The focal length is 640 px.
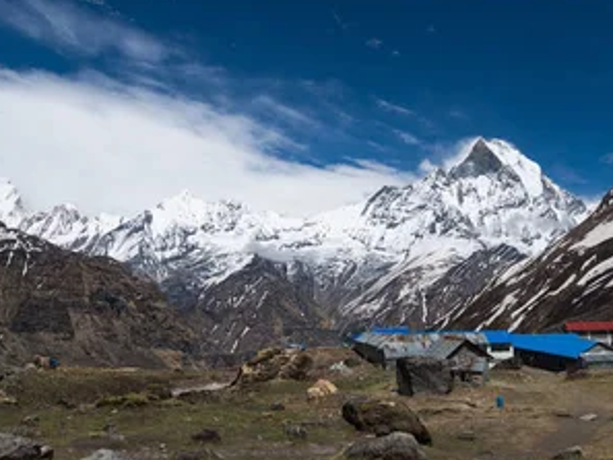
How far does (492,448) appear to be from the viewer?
85.6 ft

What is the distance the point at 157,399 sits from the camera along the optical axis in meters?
44.8

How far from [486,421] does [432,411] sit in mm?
5285

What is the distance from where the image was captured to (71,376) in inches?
2182

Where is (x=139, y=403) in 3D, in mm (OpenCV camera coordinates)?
(-9874, 10559, 40264)

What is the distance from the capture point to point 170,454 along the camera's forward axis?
72.9ft

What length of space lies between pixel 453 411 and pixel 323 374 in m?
30.4

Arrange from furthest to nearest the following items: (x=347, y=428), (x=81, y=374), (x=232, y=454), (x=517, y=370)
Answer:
(x=517, y=370)
(x=81, y=374)
(x=347, y=428)
(x=232, y=454)

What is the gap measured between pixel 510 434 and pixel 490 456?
6671 mm

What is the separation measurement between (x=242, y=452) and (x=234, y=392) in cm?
2955

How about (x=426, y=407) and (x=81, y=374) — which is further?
(x=81, y=374)

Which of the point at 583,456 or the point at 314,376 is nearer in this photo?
the point at 583,456

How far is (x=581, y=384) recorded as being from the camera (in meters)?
58.8

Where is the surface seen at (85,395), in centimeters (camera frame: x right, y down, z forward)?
(-1671, 1286, 5200)

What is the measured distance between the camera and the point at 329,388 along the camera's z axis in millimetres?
46588

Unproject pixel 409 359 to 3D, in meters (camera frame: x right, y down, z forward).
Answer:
(8.06, 10.12, 48.84)

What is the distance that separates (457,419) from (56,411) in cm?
2307

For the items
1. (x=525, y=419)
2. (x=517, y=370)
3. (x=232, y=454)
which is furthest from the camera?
(x=517, y=370)

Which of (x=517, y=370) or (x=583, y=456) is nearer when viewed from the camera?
(x=583, y=456)

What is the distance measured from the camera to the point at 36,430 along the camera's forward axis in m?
29.2

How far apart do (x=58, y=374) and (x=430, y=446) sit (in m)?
39.6

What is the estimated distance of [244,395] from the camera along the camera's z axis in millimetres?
50537

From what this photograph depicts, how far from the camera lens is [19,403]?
44288mm
